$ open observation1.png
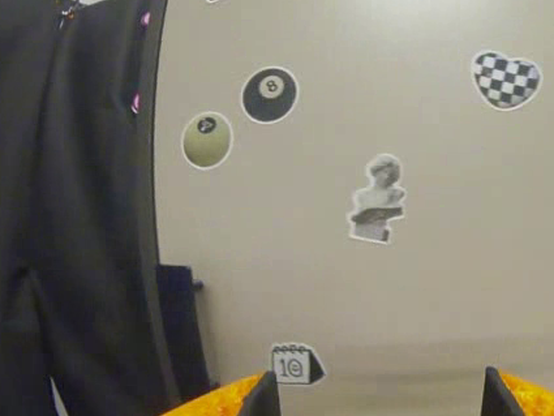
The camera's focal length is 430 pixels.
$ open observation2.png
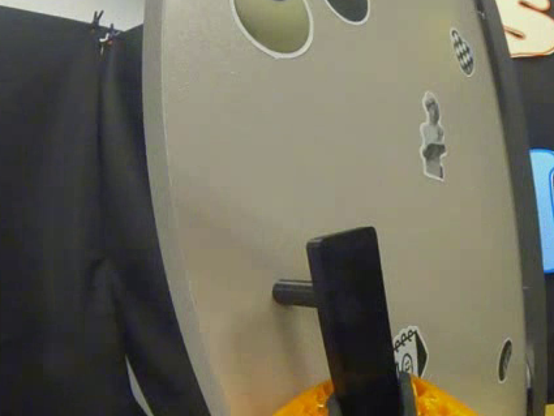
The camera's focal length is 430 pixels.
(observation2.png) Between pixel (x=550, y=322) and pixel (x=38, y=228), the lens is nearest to pixel (x=550, y=322).
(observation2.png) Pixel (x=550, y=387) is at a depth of 0.196 metres.
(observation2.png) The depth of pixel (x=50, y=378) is 0.372 metres.
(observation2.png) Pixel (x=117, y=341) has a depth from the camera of 0.425 metres.
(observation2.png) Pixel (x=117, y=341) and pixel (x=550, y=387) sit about 0.420 metres from each other.
